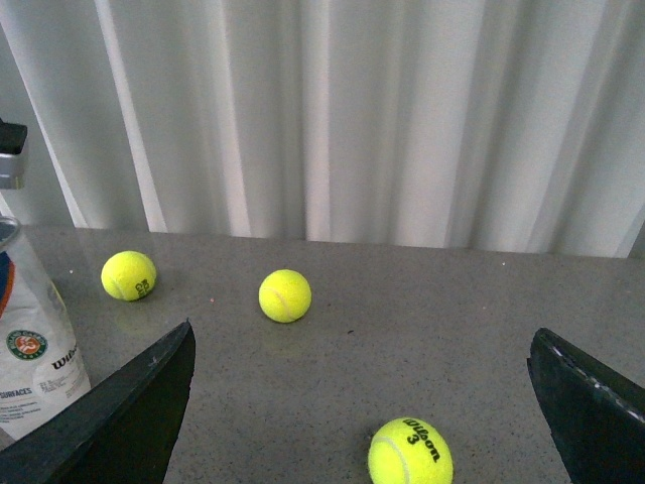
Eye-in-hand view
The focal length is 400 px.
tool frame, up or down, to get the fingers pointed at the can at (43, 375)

down

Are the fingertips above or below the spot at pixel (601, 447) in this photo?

above

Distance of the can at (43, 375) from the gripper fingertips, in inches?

approximately 12.5 in

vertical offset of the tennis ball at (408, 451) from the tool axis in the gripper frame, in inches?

down by 8.7 in

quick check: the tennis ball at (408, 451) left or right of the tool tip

right

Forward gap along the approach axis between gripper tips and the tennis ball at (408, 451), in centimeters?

approximately 11.2 cm

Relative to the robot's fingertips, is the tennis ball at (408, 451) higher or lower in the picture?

lower

